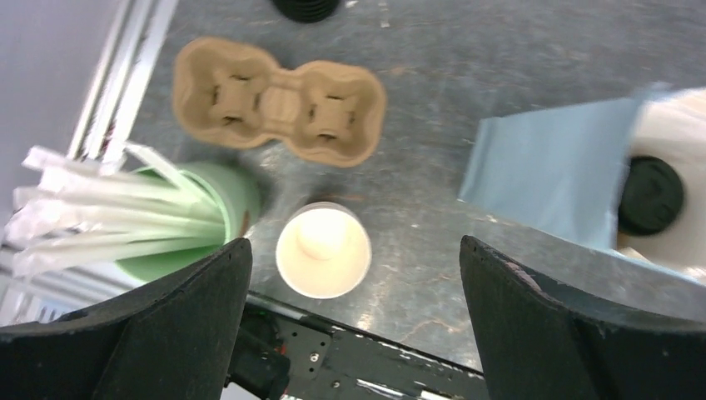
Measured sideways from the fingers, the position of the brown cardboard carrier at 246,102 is 4.9 inches left.
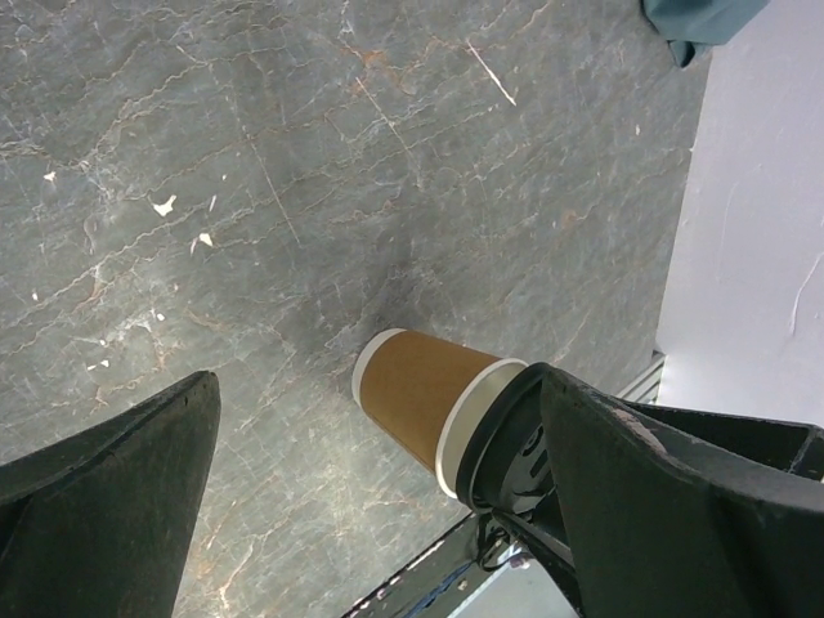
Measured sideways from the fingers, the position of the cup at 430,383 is 1.1 inches right.
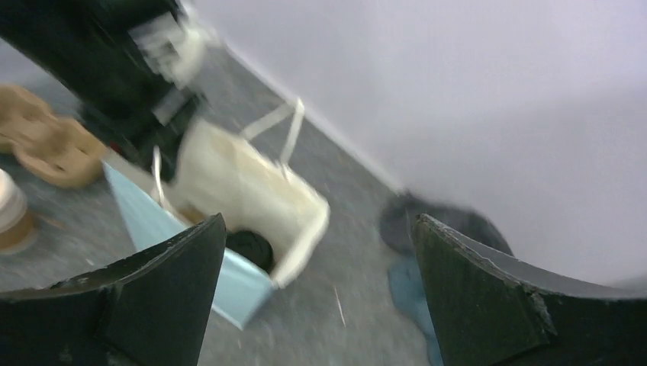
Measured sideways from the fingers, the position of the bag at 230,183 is 5.2 inches left.
